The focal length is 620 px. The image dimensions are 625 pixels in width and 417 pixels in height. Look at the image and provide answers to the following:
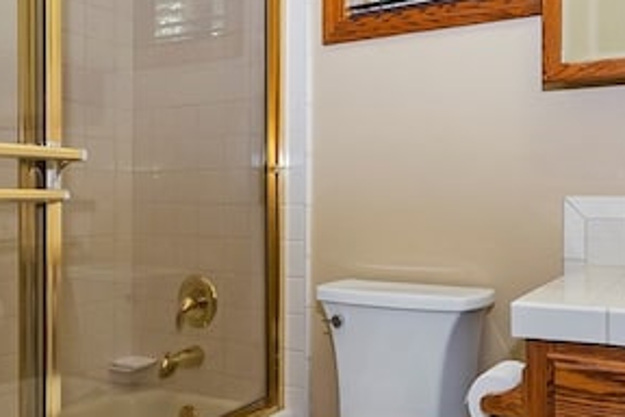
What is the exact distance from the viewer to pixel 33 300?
4.79ft

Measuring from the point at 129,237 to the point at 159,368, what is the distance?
371 mm

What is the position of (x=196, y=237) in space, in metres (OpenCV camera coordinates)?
(-0.32, 0.08, 1.89)

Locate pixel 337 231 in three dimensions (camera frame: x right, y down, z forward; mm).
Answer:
(82, 65, 1793)

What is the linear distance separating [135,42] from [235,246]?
684 millimetres

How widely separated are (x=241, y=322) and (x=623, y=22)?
131cm

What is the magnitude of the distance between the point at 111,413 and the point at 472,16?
1.34 metres

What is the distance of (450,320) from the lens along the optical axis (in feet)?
4.63

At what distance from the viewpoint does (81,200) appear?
5.54 feet

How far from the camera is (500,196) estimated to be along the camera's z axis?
58.9 inches

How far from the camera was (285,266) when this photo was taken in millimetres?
1897

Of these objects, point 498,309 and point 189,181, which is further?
point 189,181

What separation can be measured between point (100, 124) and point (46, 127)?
36cm

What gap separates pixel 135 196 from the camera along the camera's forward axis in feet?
6.06

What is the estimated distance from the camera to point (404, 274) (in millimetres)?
1646

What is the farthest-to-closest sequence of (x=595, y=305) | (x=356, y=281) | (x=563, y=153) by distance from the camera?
1. (x=356, y=281)
2. (x=563, y=153)
3. (x=595, y=305)

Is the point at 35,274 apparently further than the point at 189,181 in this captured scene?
No

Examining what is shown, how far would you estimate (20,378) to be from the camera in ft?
4.87

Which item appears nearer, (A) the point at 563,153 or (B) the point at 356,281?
(A) the point at 563,153

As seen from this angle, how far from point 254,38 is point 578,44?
38.0 inches

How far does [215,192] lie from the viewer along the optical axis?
1.90 m

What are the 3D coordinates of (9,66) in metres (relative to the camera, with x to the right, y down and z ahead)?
(-0.65, -0.32, 1.53)

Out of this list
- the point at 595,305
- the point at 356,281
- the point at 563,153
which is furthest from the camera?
the point at 356,281
